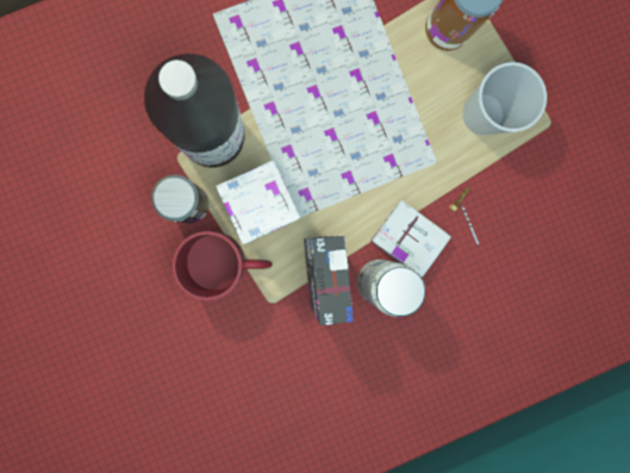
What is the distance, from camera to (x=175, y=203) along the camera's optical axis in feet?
2.362

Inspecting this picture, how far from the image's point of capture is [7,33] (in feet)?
2.752

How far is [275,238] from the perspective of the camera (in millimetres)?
861

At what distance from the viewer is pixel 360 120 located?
2.849 ft

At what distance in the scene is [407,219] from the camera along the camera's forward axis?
2.769ft

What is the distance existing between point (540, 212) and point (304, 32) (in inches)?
16.10

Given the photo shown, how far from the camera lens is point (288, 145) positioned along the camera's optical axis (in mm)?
862

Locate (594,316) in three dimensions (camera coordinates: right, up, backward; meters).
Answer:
(0.392, -0.112, -0.892)

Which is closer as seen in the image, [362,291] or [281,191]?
[281,191]

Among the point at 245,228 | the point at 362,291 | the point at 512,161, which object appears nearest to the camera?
the point at 245,228

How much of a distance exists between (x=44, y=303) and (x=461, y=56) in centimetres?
65.5

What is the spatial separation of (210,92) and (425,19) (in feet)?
1.358

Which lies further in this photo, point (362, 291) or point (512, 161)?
point (512, 161)

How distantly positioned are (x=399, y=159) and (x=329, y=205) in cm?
11.6

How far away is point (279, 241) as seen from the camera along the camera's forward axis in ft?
2.827

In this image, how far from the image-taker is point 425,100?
0.874m

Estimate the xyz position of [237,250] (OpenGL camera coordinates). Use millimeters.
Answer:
(-91, -17, -748)
